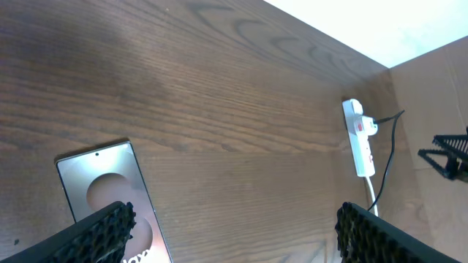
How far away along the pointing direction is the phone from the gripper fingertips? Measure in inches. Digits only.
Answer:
5.6
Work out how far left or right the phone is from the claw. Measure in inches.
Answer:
5.9 left
